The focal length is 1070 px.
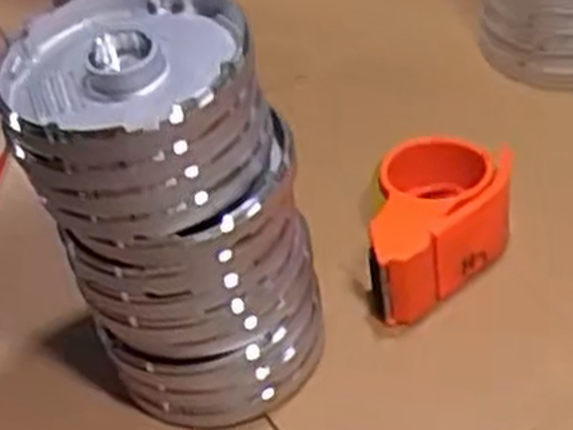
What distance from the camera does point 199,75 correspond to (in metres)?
0.553

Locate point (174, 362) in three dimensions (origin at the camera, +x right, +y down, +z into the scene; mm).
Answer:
(-66, 87, 628)

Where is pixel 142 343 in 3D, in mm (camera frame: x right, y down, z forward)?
(-84, 75, 620)

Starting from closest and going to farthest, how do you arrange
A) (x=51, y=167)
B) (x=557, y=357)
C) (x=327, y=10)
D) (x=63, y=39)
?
1. (x=51, y=167)
2. (x=63, y=39)
3. (x=557, y=357)
4. (x=327, y=10)

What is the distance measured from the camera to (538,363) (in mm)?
660

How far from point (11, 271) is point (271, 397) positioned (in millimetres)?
248

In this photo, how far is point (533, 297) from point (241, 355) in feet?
0.639

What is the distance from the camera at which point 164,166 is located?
21.75 inches

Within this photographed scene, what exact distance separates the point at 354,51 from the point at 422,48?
78mm

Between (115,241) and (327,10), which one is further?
(327,10)

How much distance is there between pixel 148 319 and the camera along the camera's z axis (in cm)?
60.4

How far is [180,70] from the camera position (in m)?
0.560

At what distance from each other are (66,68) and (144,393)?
20.4 cm

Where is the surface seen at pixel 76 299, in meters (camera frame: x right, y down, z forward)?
(-0.157, 0.064, 0.801)

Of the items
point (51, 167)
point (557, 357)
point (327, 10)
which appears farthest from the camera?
point (327, 10)

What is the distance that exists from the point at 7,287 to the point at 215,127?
317 millimetres

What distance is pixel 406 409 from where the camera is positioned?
657 mm

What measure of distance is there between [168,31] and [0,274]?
12.22 inches

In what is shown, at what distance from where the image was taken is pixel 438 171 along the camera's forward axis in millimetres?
739

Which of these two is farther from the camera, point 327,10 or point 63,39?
point 327,10

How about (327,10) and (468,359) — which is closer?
(468,359)

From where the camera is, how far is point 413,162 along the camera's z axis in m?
0.754

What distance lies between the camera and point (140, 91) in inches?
21.78
